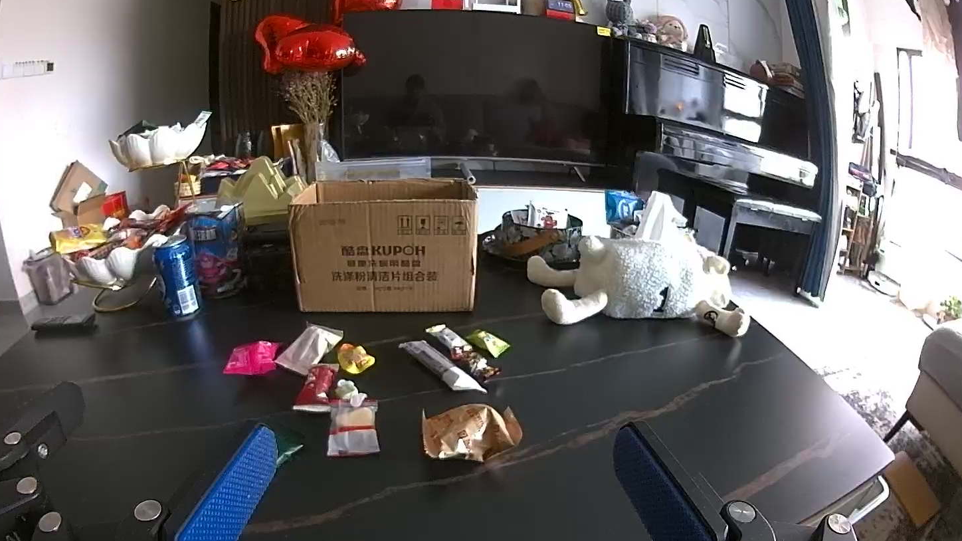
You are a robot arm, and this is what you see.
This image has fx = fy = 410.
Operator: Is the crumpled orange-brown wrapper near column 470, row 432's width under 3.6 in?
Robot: yes
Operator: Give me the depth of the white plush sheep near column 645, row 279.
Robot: About 50.4 cm.
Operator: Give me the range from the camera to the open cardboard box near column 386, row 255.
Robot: It's roughly 50.3 cm from the lens.
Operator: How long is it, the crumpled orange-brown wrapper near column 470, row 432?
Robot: around 8.0 cm
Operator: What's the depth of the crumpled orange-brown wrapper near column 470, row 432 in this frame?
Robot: Roughly 30.0 cm from the viewpoint.
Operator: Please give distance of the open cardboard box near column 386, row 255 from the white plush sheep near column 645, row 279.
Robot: 34.3 cm
